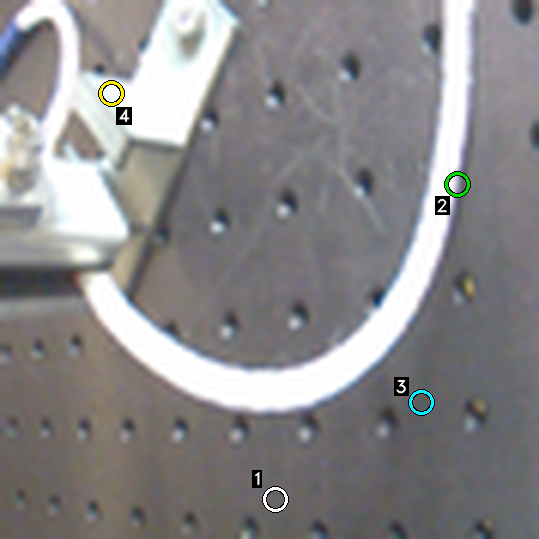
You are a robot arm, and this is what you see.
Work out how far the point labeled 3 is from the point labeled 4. About 11.4 cm
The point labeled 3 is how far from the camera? About 16.3 cm
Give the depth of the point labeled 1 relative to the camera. About 18.7 cm
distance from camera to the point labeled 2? About 15.6 cm
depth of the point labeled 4 About 19.2 cm
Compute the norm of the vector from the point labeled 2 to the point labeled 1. About 8.6 cm
